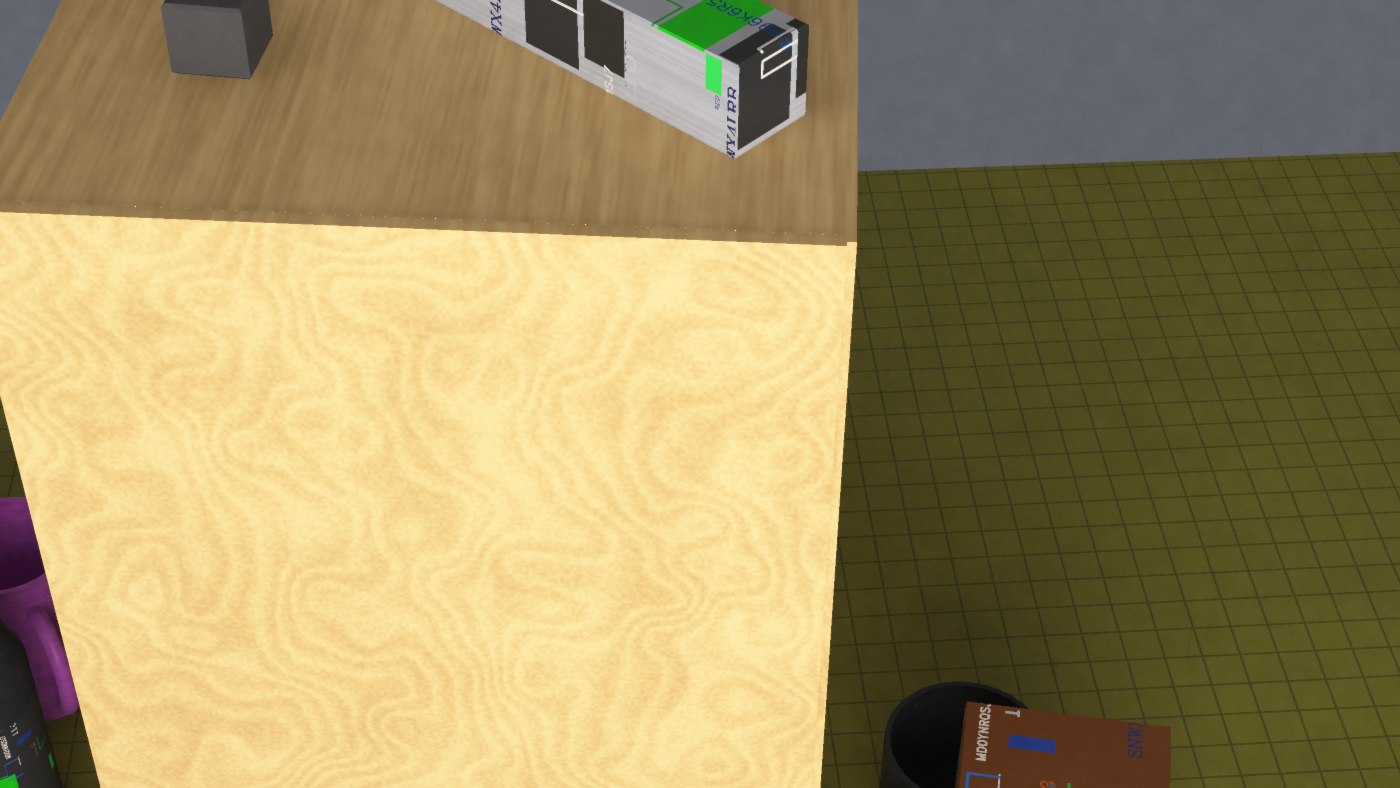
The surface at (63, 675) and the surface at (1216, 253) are 0.9 meters apart.
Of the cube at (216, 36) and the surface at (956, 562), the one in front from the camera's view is the cube at (216, 36).
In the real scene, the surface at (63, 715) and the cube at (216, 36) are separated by 0.6 meters, point to point.
